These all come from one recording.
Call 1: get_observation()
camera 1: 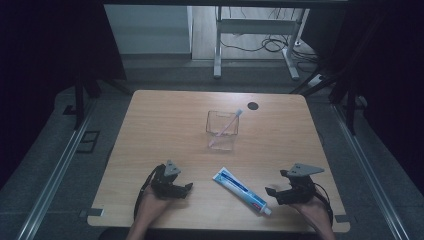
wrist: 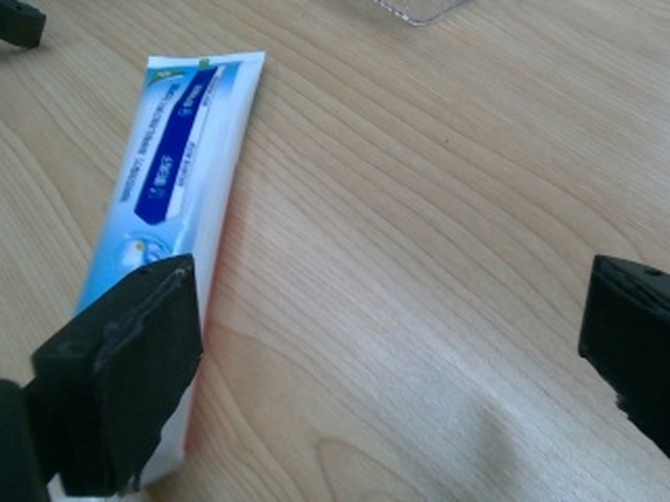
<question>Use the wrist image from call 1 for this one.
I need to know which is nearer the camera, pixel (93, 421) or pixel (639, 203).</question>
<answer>pixel (93, 421)</answer>
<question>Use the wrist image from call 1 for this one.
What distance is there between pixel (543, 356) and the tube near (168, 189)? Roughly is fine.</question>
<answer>14 cm</answer>
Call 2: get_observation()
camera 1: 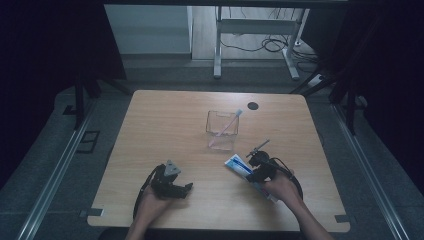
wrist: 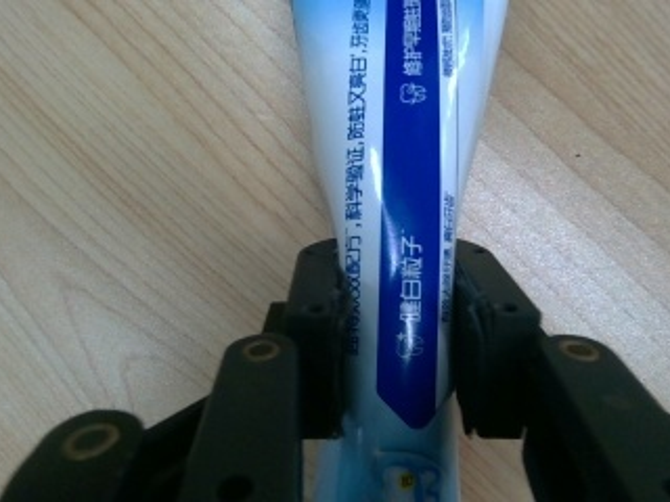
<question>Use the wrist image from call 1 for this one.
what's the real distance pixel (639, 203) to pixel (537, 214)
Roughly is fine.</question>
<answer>4 cm</answer>
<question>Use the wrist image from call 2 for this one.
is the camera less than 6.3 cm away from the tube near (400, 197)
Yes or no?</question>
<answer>no</answer>
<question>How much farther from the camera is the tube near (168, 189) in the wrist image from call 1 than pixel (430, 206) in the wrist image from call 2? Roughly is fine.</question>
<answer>7 cm</answer>
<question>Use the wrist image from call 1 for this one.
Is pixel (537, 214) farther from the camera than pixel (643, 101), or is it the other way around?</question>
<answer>pixel (643, 101)</answer>
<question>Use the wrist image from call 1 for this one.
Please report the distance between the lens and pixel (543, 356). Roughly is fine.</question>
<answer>15 cm</answer>
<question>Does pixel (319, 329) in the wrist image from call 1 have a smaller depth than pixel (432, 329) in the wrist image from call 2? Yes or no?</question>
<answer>no</answer>
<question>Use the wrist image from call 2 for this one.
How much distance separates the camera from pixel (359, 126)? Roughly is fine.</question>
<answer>9 cm</answer>
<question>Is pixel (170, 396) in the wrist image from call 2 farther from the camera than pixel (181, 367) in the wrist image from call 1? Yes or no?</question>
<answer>yes</answer>
